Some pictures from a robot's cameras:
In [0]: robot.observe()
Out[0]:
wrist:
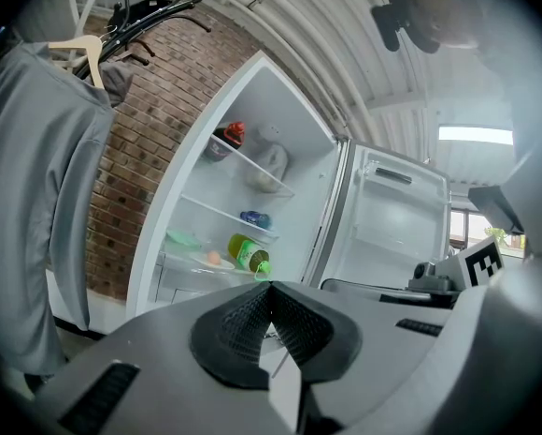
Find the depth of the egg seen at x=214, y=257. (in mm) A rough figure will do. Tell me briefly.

423 mm.

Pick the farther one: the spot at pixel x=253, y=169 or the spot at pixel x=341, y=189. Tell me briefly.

The spot at pixel x=253, y=169 lies farther out.

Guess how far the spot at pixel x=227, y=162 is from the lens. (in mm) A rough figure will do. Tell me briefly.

The spot at pixel x=227, y=162 sits about 696 mm away.

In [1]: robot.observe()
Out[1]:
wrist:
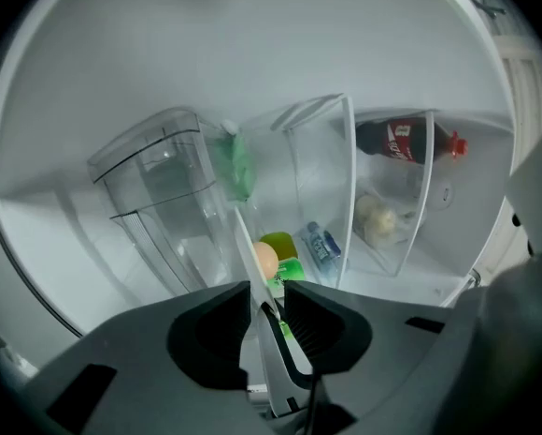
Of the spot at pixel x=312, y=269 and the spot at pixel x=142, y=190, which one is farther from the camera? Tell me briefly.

The spot at pixel x=312, y=269 sits farther back.

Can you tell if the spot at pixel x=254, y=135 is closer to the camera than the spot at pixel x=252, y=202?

yes

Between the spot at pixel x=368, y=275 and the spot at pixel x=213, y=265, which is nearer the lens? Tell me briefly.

The spot at pixel x=213, y=265.

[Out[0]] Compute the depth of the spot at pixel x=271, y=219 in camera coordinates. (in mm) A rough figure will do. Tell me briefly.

Roughly 667 mm.

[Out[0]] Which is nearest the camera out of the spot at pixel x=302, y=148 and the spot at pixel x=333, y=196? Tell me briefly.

The spot at pixel x=333, y=196, it seems.

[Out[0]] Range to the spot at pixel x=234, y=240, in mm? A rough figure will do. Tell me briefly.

About 668 mm from the camera.

